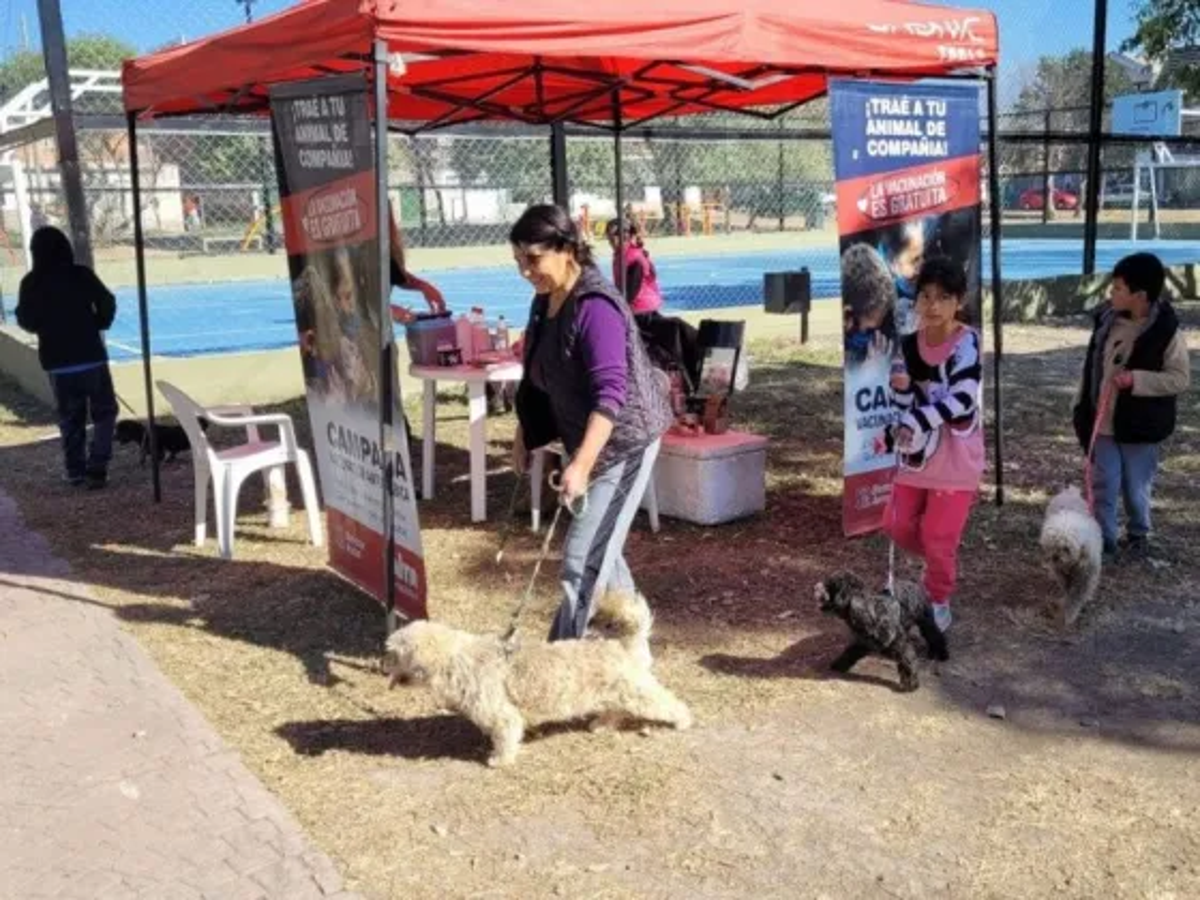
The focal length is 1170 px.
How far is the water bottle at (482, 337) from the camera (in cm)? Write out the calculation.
Endpoints: (476, 306), (482, 361)
True span ~ 33.9 cm
Span in pixels = sqrt((482 - 476)**2 + (361 - 306)**2) = 55 px
Distance = focal length * true span / span in pixels = 1170 * 33.9 / 55 = 721.1 cm
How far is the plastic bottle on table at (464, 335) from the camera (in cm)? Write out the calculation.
Endpoints: (463, 313), (466, 364)
True span ~ 30.4 cm
Span in pixels = sqrt((466 - 463)**2 + (364 - 313)**2) = 51 px
Distance = focal length * true span / span in pixels = 1170 * 30.4 / 51 = 697.4 cm
